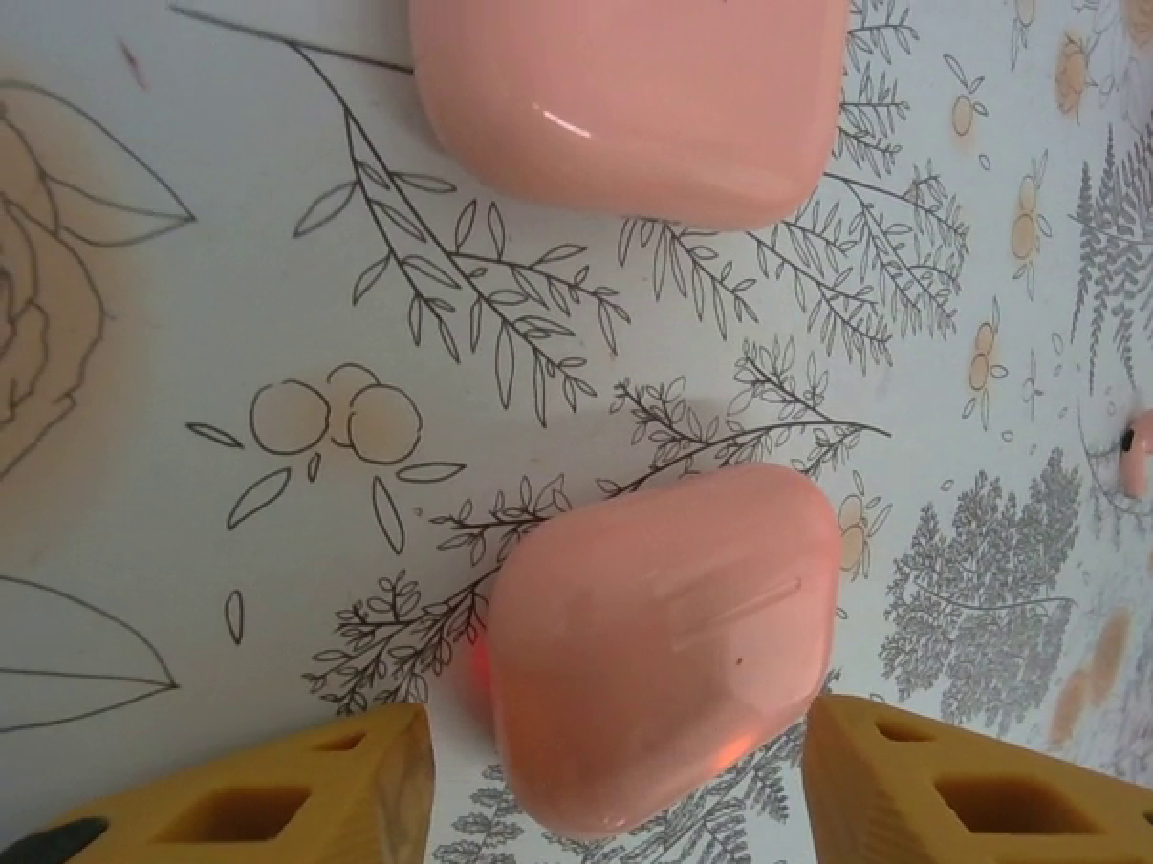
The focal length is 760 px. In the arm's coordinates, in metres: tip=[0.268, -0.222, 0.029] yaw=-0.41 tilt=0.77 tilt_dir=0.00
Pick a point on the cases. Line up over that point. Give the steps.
Cases: at (660, 641)
Where the gripper would land: (619, 739)
Gap right in the picture ≈ 0.005 m
Gap up in the picture ≈ 0.012 m
Picture right, in the arm's axes = (cos(yaw), sin(yaw)) = (cos(-0.41), sin(-0.41)) = (0.917, -0.399)
Picture up, in the arm's axes = (-sin(yaw), cos(yaw)) = (0.399, 0.917)
Move = gap right × picture right + gap up × picture up = 0.005 × (0.917, -0.399) + 0.012 × (0.399, 0.917) = (0.009, 0.009) m
Goal = tip + move = (0.268, -0.222) + (0.009, 0.009) = (0.277, -0.213) m
Distance to move = √(0.009² + 0.009²) = 0.013 m
Lined up before moving (within 0.02 m)? 0.013 < 0.02, so yes
